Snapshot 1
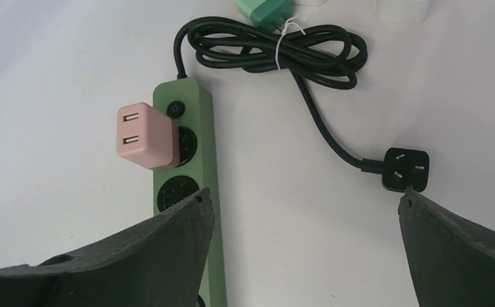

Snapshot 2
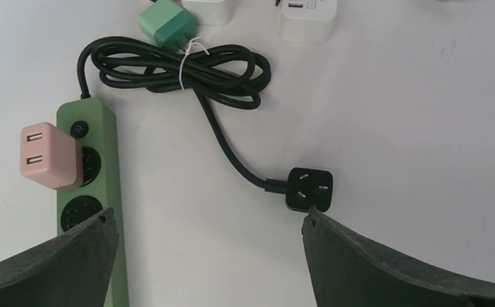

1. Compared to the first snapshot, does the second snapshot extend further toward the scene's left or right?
right
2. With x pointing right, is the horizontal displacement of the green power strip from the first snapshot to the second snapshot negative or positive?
negative
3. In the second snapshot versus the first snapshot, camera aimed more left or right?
right
